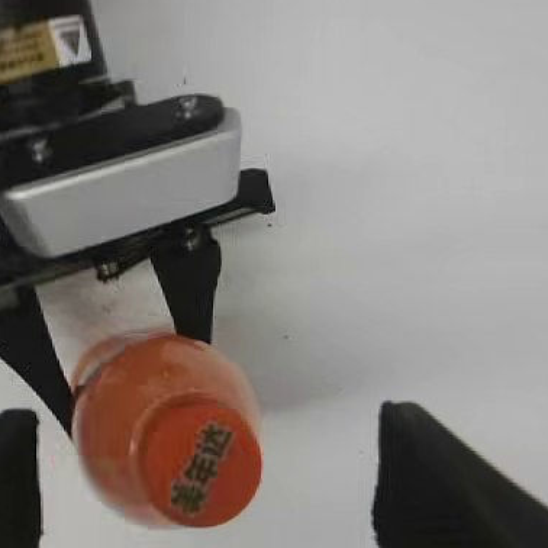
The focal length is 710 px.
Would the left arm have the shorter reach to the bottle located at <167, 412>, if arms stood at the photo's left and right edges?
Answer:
yes
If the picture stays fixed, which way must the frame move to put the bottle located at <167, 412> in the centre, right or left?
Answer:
left
